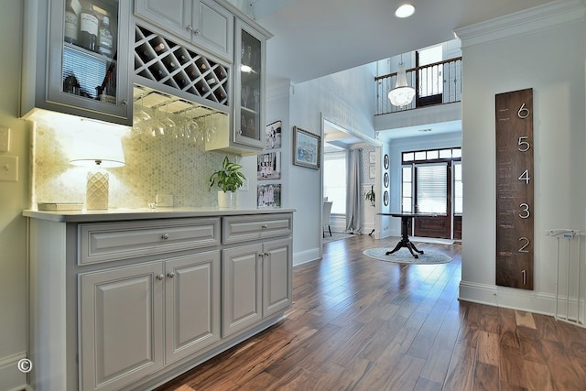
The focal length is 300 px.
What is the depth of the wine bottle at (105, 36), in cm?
160.1
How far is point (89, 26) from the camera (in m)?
1.547
